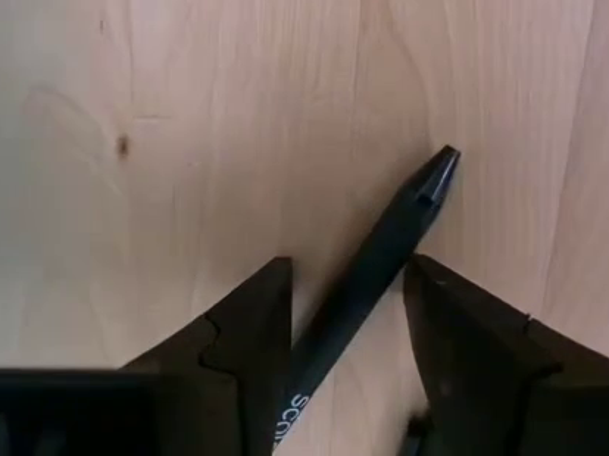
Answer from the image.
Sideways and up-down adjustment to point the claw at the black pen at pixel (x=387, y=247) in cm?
right 0.6 cm; up 1.4 cm

